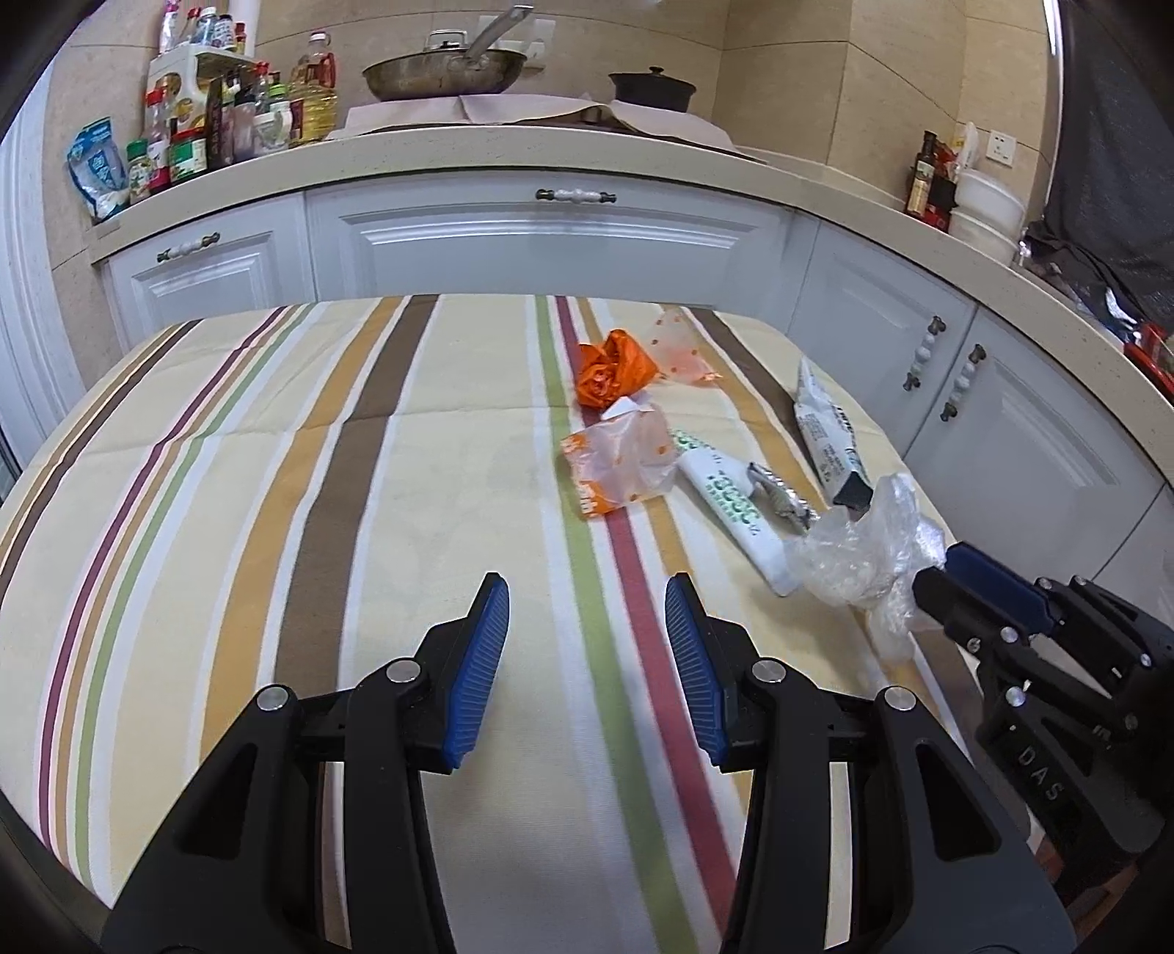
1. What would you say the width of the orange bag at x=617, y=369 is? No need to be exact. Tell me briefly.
Somewhere near 5 centimetres.
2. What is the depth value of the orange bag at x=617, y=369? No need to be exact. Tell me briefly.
27 centimetres, roughly.
